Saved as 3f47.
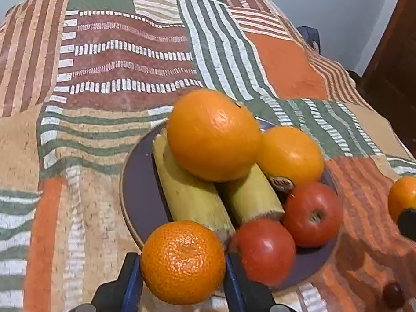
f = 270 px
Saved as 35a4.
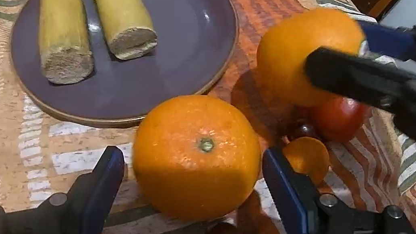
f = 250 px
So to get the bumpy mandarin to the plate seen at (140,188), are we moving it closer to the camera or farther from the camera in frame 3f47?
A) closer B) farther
B
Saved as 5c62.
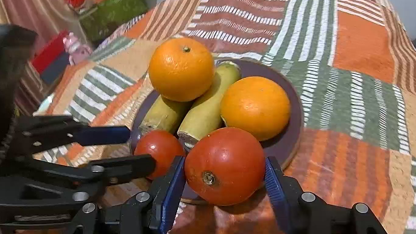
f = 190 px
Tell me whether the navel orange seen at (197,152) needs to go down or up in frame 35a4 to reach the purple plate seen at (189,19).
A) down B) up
B
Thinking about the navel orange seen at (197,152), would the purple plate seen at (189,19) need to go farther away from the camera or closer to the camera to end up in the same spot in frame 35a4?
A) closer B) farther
A
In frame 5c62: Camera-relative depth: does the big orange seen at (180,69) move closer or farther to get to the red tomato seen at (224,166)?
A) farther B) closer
B
